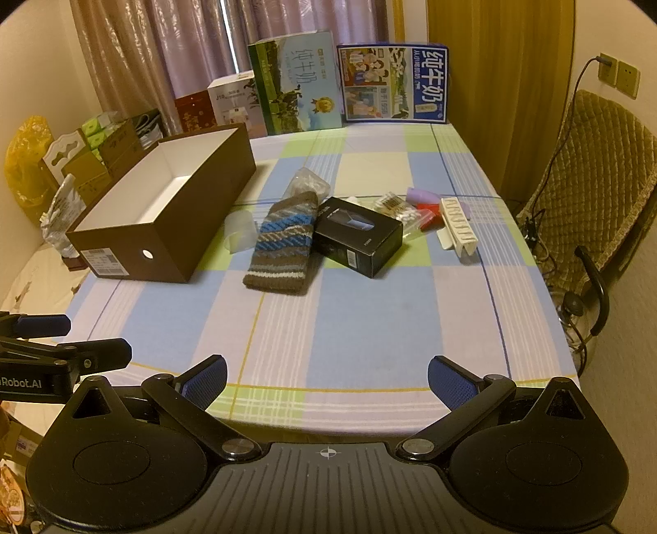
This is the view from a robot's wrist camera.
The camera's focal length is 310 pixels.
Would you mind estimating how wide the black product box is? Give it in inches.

4.6 in

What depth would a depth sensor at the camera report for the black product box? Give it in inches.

15.2 in

